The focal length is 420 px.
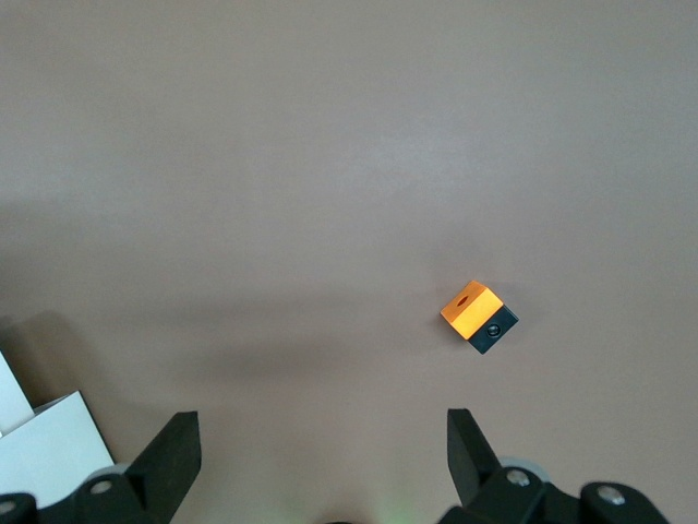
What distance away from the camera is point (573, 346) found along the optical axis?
2.150 feet

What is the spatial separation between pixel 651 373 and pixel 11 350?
39.90 inches

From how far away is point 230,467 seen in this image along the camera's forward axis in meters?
0.685

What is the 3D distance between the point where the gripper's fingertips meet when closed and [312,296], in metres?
0.489

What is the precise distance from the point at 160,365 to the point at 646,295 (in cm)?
76.5

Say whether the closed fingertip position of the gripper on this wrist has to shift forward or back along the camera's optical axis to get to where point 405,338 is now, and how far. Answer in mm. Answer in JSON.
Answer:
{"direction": "forward", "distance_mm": 493}

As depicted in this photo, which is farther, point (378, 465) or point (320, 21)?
point (378, 465)

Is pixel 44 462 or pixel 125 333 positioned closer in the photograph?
pixel 44 462

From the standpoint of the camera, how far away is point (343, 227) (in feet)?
2.094

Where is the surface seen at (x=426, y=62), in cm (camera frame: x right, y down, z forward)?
(10.9, -29.1, 60.9)

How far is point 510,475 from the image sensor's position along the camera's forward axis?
0.107 metres

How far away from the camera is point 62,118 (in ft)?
2.047

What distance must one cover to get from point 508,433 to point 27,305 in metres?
0.789

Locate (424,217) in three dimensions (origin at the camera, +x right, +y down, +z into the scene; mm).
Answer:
(110, -69, 635)

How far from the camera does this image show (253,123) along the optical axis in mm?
622

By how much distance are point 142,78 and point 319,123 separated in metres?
0.269

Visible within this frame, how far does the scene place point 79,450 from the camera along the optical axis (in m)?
0.618

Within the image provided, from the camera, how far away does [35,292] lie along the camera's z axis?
654 mm

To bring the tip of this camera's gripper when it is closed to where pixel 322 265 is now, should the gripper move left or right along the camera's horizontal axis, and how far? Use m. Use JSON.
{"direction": "left", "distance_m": 0.034}

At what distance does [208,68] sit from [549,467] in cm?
81.6

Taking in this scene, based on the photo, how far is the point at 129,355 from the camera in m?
0.663

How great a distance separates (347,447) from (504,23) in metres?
0.684

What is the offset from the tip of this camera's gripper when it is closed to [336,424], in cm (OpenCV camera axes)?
(-1.3, 19.7, 51.0)

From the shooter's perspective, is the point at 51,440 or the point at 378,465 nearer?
the point at 51,440

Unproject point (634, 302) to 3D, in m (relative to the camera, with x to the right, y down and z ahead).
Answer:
(0.437, 0.060, 0.646)
